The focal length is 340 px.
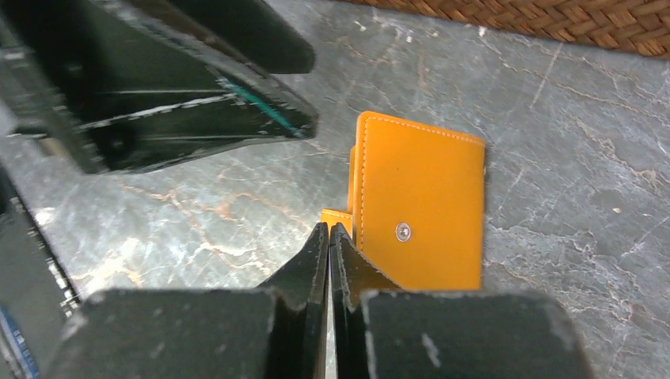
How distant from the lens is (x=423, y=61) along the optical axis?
0.207 metres

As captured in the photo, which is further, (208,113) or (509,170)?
(509,170)

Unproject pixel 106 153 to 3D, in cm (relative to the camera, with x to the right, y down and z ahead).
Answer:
(-7.8, -1.3, 11.7)

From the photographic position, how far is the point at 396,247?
148mm

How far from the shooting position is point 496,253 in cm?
18.4

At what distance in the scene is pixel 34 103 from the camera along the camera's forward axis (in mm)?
99

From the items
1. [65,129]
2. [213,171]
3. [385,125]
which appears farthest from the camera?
[213,171]

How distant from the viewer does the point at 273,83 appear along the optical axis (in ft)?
0.401

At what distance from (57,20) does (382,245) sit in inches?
5.15

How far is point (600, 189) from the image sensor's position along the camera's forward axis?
0.572ft

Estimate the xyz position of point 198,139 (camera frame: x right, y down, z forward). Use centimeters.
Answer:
(-5.2, -2.0, 13.2)

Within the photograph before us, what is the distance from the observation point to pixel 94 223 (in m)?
0.264

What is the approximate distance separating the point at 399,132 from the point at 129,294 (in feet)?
0.450

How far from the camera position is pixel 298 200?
0.219 meters

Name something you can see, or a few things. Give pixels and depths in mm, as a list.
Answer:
- table (569,197): 178 mm
- card holder (423,201): 158 mm

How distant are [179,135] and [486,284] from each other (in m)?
0.167

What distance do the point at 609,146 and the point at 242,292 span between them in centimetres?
21.0

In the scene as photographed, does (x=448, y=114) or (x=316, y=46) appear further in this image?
(x=316, y=46)
